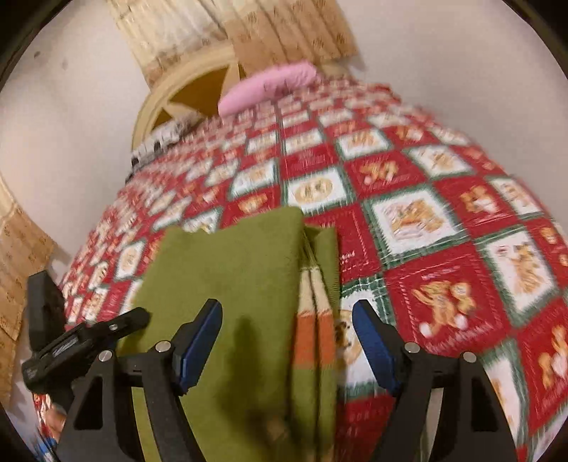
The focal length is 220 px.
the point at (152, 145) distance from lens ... 1.166 metres.
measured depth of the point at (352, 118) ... 0.421 metres.
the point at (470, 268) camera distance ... 0.138 metres.
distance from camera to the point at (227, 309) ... 0.157 metres.
